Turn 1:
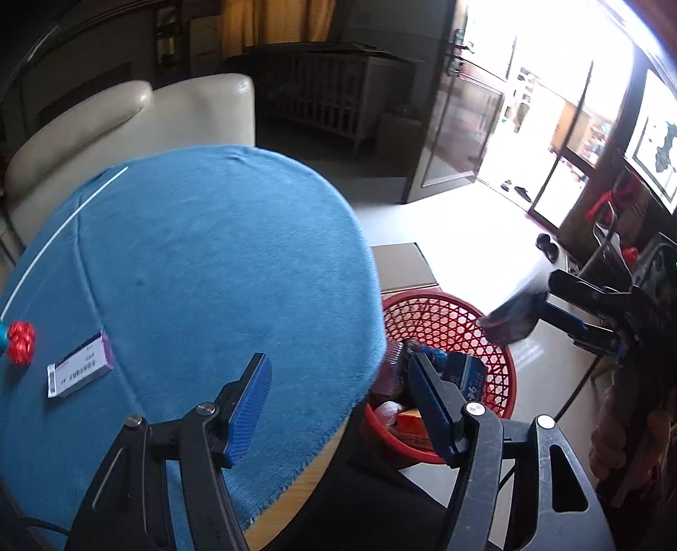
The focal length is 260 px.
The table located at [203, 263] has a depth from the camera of 11.6 inches.
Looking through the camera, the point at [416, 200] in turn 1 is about 60.0 inches away.
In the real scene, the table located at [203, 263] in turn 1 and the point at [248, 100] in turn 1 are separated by 28.9 inches, point to point.
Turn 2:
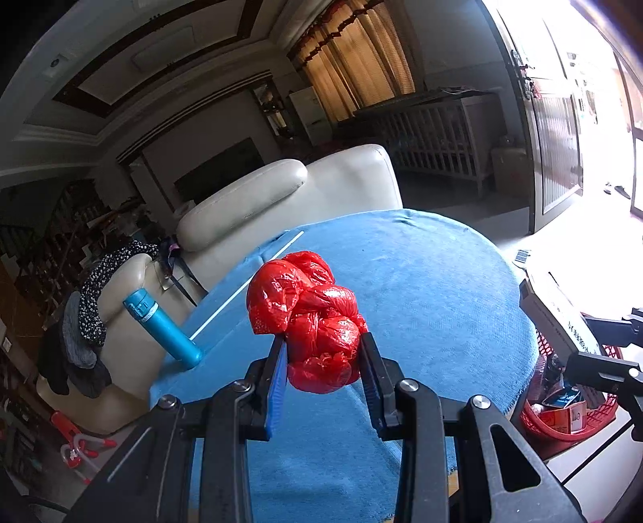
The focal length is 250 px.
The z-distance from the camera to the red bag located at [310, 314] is 4.3 inches.
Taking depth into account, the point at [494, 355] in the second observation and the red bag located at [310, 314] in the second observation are 11.8 inches apart.
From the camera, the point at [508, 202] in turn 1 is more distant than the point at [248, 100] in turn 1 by 42.9 inches.
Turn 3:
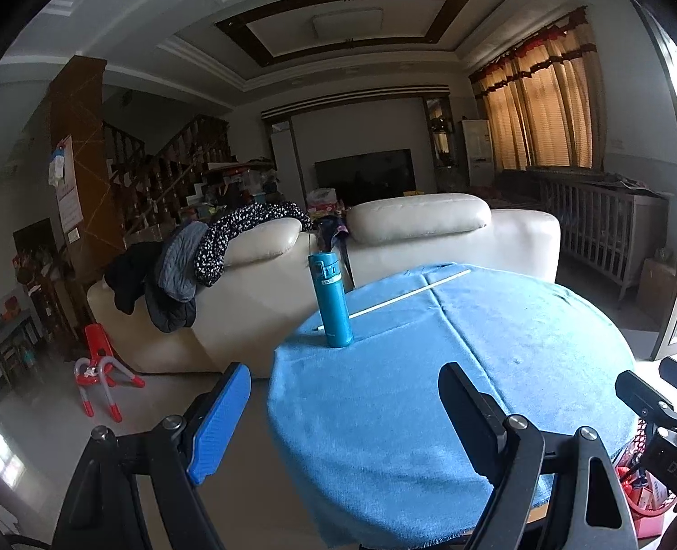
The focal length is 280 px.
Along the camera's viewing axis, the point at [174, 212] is 106.8 inches out.
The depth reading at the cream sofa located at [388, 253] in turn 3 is 37.8 inches.
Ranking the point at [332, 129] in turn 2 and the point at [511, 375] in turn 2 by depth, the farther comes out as the point at [332, 129] in turn 2.
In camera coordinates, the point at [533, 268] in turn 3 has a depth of 35.0 inches.
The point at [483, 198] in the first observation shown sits 67.3 inches from the camera.
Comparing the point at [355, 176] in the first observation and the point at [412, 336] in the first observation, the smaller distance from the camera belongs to the point at [412, 336] in the first observation.
